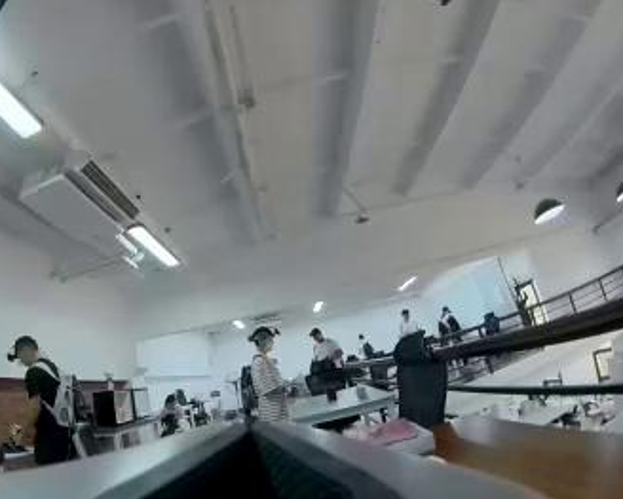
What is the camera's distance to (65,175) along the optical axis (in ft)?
5.573

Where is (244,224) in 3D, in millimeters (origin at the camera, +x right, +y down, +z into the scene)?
(-1061, -407, 4465)

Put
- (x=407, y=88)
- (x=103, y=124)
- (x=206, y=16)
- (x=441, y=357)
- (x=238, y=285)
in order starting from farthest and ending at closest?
(x=238, y=285), (x=407, y=88), (x=103, y=124), (x=206, y=16), (x=441, y=357)

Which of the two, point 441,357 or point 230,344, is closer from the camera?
point 441,357

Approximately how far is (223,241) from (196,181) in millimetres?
1588

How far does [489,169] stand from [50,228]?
681.1 cm

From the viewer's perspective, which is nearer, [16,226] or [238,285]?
[16,226]

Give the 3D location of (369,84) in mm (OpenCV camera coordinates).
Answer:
(626, -1660, 2765)

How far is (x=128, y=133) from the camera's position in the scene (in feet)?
7.536

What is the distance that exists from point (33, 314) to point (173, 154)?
8.342 feet

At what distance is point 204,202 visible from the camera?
363.4 centimetres

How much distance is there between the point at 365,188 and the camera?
4.968 metres

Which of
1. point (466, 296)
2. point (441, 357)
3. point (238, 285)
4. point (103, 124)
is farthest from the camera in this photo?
point (466, 296)

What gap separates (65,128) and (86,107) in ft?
0.871

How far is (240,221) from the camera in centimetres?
433.8

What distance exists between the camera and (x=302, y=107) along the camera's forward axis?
2.999m

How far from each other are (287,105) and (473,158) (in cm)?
359.9

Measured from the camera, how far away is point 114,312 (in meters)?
3.910

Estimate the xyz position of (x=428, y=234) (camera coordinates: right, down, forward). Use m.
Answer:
(2.131, -0.294, 5.228)

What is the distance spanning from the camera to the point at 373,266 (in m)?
4.969

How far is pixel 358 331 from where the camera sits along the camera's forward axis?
6020 mm

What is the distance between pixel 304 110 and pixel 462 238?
3.795 m

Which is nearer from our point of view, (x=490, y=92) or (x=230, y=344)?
(x=490, y=92)
